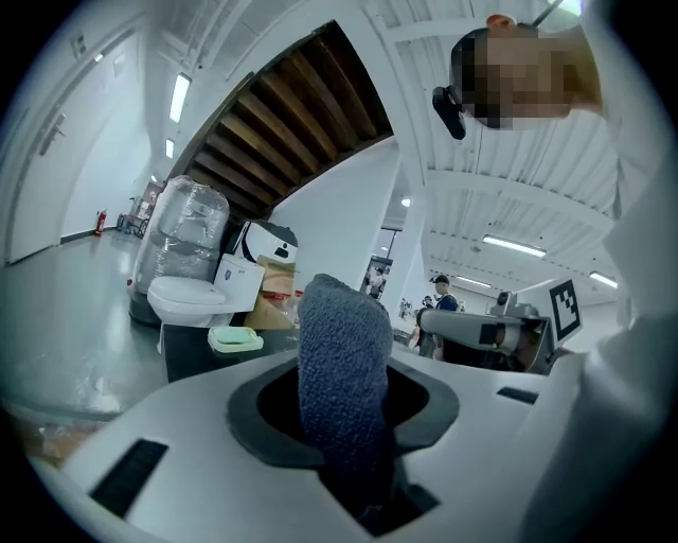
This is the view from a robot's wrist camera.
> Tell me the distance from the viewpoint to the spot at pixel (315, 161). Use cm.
166.4 centimeters, roughly.
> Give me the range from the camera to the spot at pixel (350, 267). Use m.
1.386 meters from the camera.
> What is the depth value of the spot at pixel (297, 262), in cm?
168.0 centimeters from the camera.
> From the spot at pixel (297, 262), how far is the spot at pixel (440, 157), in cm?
Around 209.3 centimeters.
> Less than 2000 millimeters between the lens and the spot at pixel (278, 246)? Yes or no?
yes
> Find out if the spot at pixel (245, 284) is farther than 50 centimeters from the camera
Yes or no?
yes
